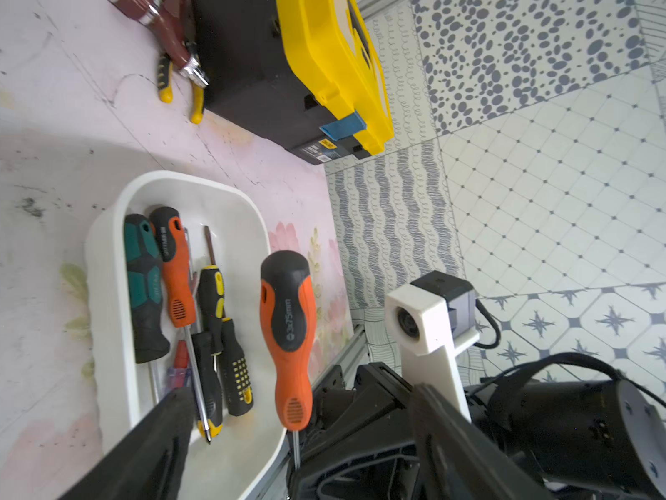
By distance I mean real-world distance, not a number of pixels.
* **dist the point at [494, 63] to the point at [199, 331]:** 751 mm
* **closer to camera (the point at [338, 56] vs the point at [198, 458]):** the point at [198, 458]
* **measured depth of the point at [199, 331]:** 266 mm
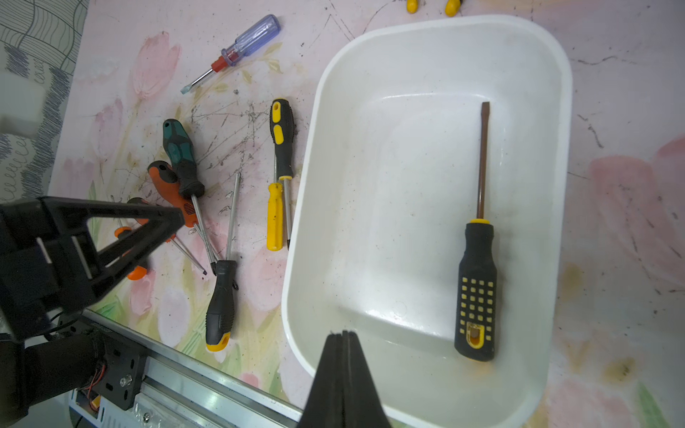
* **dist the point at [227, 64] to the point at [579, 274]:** 424 mm
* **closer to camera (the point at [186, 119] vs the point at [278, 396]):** the point at [278, 396]
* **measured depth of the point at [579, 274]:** 177 mm
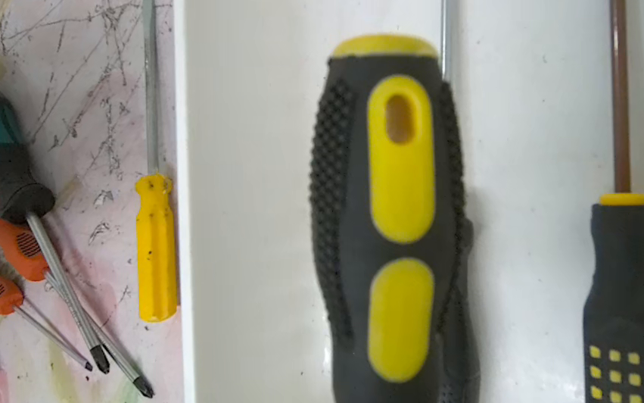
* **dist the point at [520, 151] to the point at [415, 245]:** 120 mm
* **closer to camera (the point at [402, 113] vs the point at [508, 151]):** the point at [402, 113]
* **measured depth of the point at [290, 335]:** 221 mm
